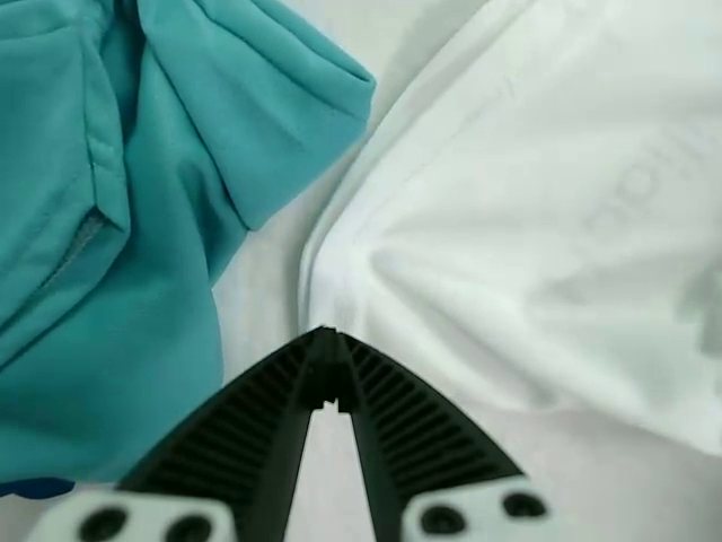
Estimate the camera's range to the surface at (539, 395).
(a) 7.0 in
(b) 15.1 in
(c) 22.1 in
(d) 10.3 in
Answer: (a) 7.0 in
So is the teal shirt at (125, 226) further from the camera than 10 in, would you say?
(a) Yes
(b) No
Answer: (b) No
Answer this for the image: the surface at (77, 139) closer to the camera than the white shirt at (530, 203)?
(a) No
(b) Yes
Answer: (b) Yes
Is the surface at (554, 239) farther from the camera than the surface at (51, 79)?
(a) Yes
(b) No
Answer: (a) Yes
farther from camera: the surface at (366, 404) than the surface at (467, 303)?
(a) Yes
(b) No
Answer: (b) No
